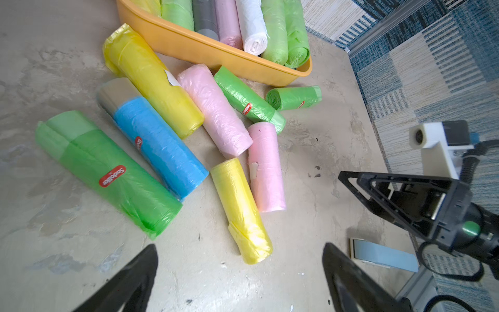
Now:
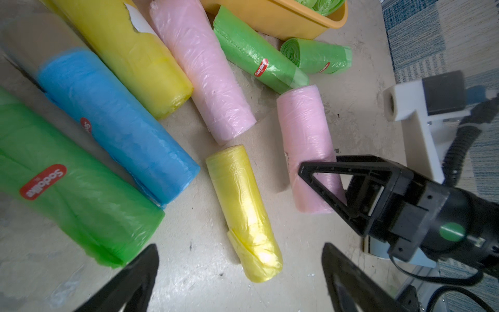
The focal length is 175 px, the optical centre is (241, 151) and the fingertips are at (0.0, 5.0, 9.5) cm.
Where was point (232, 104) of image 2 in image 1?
[236, 132]
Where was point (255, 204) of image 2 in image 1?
[247, 201]
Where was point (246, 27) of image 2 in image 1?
[237, 79]
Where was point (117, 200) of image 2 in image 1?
[153, 190]
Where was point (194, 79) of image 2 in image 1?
[208, 118]
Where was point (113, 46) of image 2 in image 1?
[157, 94]
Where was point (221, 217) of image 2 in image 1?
[222, 215]
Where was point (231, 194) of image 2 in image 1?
[230, 193]
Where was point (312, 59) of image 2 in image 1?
[290, 101]
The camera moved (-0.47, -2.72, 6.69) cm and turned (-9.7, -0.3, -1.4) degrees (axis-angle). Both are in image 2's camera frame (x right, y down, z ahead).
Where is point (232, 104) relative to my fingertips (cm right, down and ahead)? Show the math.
Match in image 1: (236, 132)
Lens distortion: small
Corrected for the turn = (236, 132) rotated by (9.7, 0.3, 1.4) degrees = (238, 101)
Parallax in x = 238 − 232 = 6 px, too small to triangulate
Depth ≈ 17.5 cm
Right of the camera ≈ -0.8 cm
Down from the camera ≈ -4.4 cm
Offset = (right, down, depth) − fingertips = (-0.8, -4.4, 17.5) − (0.0, 5.0, 9.5) = (-0.8, -9.4, 8.0) cm
Would the fingertips close on that exact spot? no
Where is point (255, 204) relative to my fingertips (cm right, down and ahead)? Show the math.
Match in image 1: (247, 201)
Lens distortion: small
Corrected for the turn = (247, 201) rotated by (9.7, 0.3, 1.4) degrees = (247, 170)
Parallax in y = 170 − 204 = -34 px
Pixels from centre = 170 − 151 = 19 px
Depth = (focal length × move down − pixels from centre × move ahead) / parallax = (175 × (-2.72) − 19 × 6.69) / (-34) = (-476 − 127.11) / (-34) = -603.11 / (-34) = 17.7 cm
Right of the camera ≈ 1.4 cm
Down from the camera ≈ 5.1 cm
Offset = (right, down, depth) − fingertips = (1.4, 5.1, 17.7) − (0.0, 5.0, 9.5) = (1.4, 0.1, 8.2) cm
Would the fingertips close on that exact spot? no
